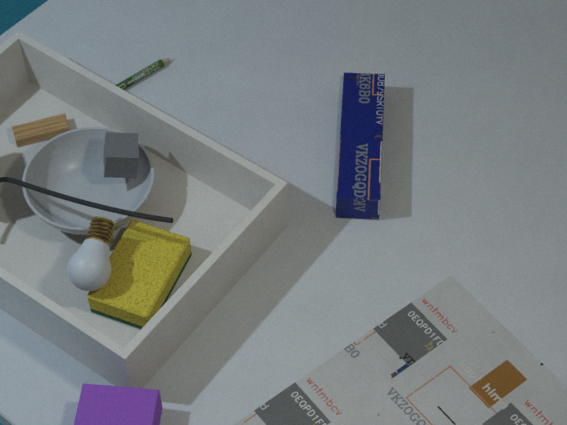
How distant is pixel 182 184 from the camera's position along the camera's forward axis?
1.475 metres

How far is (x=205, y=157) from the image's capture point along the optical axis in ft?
4.708

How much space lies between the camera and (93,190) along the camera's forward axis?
57.75 inches

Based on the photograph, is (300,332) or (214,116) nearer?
(300,332)

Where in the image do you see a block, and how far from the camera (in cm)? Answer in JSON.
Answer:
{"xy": [40, 129], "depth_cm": 150.8}

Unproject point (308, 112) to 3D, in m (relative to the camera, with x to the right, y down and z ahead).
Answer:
(0.029, -0.116, 1.540)

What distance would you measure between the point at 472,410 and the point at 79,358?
39.3 cm

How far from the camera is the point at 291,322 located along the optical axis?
1.369 m

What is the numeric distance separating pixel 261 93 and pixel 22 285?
1.308 ft

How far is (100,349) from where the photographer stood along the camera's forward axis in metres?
1.282

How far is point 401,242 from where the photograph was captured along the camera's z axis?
1.427 meters

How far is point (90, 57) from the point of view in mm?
1598

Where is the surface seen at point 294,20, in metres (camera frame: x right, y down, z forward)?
(0.013, -0.235, 1.629)

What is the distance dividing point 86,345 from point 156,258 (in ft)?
0.424

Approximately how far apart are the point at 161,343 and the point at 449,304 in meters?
0.300

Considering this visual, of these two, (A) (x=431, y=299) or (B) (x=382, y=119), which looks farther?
(B) (x=382, y=119)

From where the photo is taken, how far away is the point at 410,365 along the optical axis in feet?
4.383

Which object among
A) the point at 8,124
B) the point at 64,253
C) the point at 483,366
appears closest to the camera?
the point at 483,366

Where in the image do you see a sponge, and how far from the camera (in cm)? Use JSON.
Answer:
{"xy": [141, 274], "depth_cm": 136.8}
